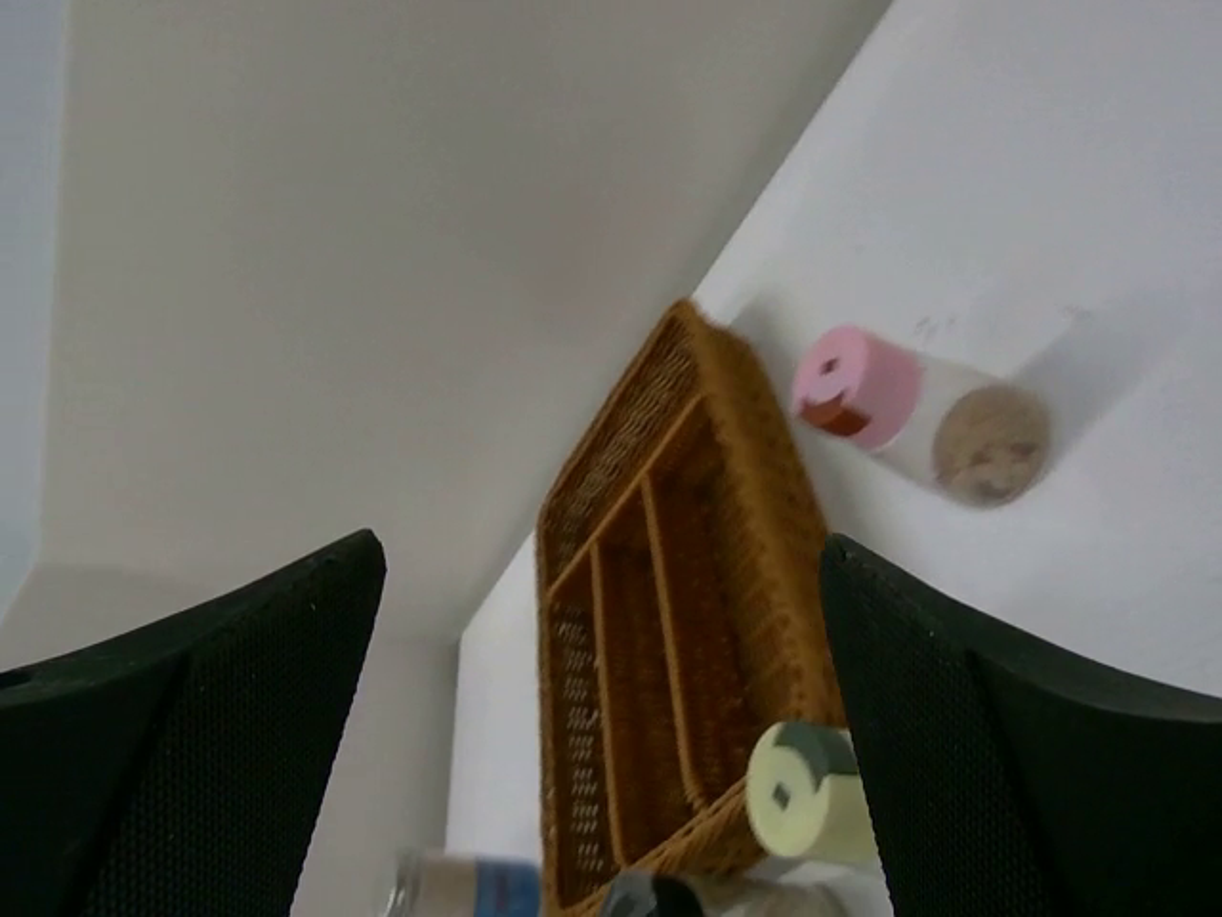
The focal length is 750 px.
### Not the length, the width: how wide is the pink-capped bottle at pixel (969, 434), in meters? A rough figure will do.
Around 0.05 m, I'd say.

